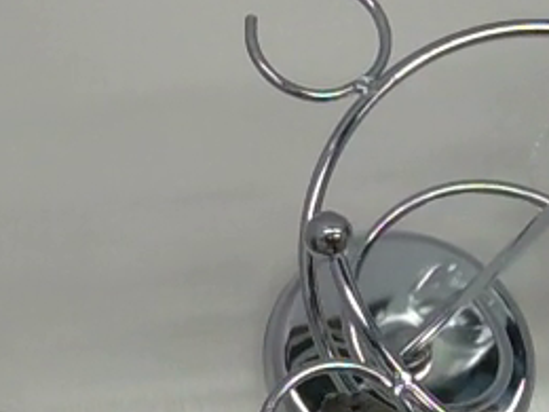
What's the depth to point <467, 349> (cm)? The distance from the camera to point <467, 349> is 48.6 cm.
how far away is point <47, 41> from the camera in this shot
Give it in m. Along the camera's viewing axis, point <47, 41> is 0.544 m out.
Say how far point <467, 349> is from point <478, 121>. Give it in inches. Point <478, 121> lies at a distance from point <467, 349> of about 5.8 in.
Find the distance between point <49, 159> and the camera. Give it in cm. Point <49, 159> has a depth from the camera of 51.3 cm.
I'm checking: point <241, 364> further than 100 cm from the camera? nope
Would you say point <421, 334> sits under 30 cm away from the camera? nope
